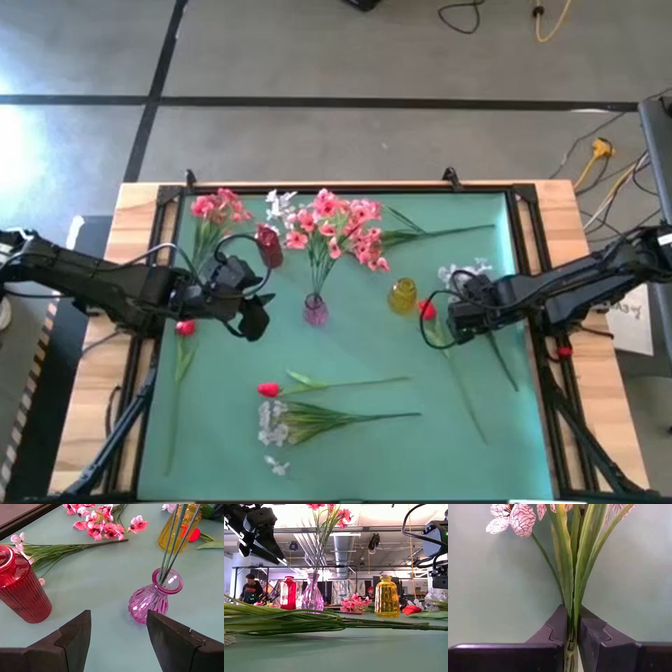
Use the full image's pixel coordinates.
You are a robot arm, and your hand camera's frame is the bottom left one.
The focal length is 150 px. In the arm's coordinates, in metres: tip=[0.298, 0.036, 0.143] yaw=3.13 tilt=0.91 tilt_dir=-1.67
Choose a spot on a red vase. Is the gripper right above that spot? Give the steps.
Red vase: at (11, 581)
Going straight down, the gripper lands at: (102, 652)
Gap right in the image ≈ -0.108 m
Gap up in the image ≈ 0.052 m
Image right, in the arm's axes = (cos(yaw), sin(yaw)) = (cos(3.13), sin(3.13)) = (-1.000, 0.012)
Image up, in the arm's axes = (-sin(yaw), cos(yaw)) = (-0.012, -1.000)
Move = gap right × image right + gap up × image up = -0.108 × (-1.000, 0.012) + 0.052 × (-0.012, -1.000) = (0.107, -0.053) m
Goal = tip + move = (0.298, 0.036) + (0.107, -0.053) = (0.405, -0.017) m
Length of the move = √(0.107² + (-0.053)²) = 0.119 m
Lined up (within 0.02 m)? 0.119 ≥ 0.02, so no
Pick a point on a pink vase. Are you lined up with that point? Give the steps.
Pink vase: at (156, 595)
Going straight down, the gripper lands at: (102, 652)
Gap right in the image ≈ 0.061 m
Gap up in the image ≈ 0.055 m
Image right, in the arm's axes = (cos(yaw), sin(yaw)) = (cos(3.13), sin(3.13)) = (-1.000, 0.012)
Image up, in the arm's axes = (-sin(yaw), cos(yaw)) = (-0.012, -1.000)
Move = gap right × image right + gap up × image up = 0.061 × (-1.000, 0.012) + 0.055 × (-0.012, -1.000) = (-0.062, -0.054) m
Goal = tip + move = (0.298, 0.036) + (-0.062, -0.054) = (0.236, -0.018) m
Length of the move = √((-0.062)² + (-0.054)²) = 0.082 m
Lined up (within 0.02 m)? 0.082 ≥ 0.02, so no
